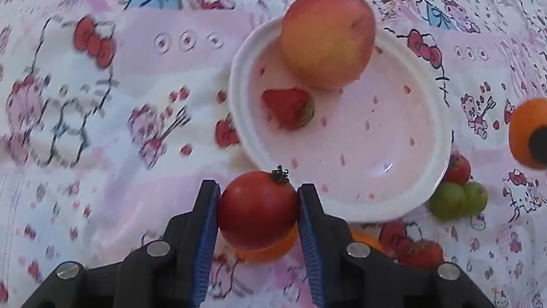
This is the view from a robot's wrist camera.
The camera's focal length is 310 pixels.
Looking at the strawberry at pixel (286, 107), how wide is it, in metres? 0.037 metres
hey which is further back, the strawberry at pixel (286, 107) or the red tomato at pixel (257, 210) The strawberry
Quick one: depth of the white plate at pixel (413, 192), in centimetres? 20.7 centimetres
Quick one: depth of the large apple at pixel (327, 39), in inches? 8.1 inches
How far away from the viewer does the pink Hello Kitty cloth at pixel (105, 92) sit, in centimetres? 22.0 centimetres
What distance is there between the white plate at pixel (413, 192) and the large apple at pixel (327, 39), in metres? 0.133 metres
